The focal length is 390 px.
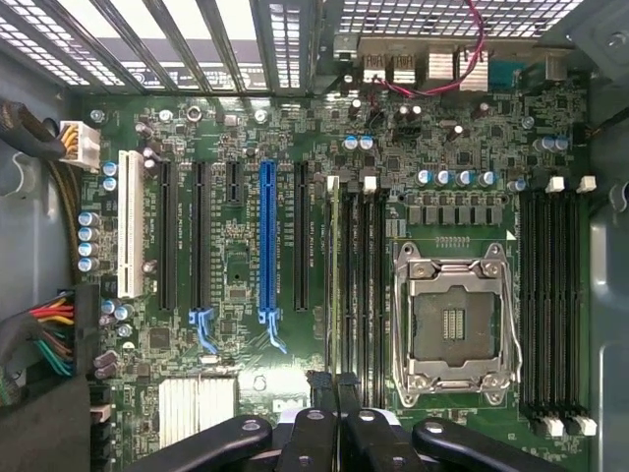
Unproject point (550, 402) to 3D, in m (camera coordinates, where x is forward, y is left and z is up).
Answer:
(0.244, -0.151, -0.104)

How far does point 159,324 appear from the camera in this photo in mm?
240

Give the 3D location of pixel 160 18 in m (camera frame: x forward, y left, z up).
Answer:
(0.160, 0.064, 0.093)

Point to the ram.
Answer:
(335, 274)

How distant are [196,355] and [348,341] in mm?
95

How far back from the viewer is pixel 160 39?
177 millimetres

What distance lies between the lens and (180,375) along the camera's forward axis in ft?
0.786

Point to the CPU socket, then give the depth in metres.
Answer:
(453, 330), 0.244 metres

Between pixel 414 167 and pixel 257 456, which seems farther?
pixel 414 167

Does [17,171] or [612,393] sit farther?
[612,393]

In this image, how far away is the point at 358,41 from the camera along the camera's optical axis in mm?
215

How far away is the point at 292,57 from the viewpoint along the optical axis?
19.3 centimetres

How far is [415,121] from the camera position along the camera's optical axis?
0.245 metres

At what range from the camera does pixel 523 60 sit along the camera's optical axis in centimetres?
23.2

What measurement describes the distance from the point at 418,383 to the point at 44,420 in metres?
0.201

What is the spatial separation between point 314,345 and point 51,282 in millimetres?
159

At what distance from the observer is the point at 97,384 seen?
23.7 centimetres

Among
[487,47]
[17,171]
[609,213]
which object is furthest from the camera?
[609,213]

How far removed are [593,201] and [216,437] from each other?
27.0 centimetres
